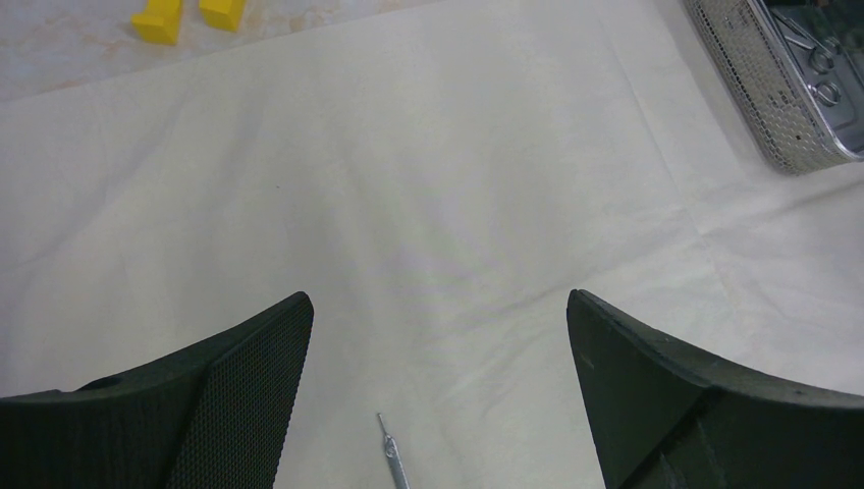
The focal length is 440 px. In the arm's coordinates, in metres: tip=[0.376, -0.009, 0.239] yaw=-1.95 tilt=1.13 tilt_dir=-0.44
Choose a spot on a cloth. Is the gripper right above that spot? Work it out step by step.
Cloth: pixel (454, 158)
Where the gripper would land: (409, 337)
Gap right in the picture ~ 0.038 m
Gap up in the picture ~ 0.157 m
Picture right, in the arm's axes = (cos(yaw), sin(yaw)) = (cos(-1.95), sin(-1.95)) = (-0.370, -0.929)
Picture up, in the arm's axes = (-sin(yaw), cos(yaw)) = (0.929, -0.370)
Move = gap right * picture right + gap up * picture up = 0.038 * (-0.370, -0.929) + 0.157 * (0.929, -0.370) = (0.132, -0.093) m
Goal = tip + move = (0.376, -0.009) + (0.132, -0.093) = (0.508, -0.102) m
Length of the move = sqrt(0.132**2 + (-0.093)**2) = 0.161 m
Lined up (within 0.02 m)? 0.161 >= 0.02, so no
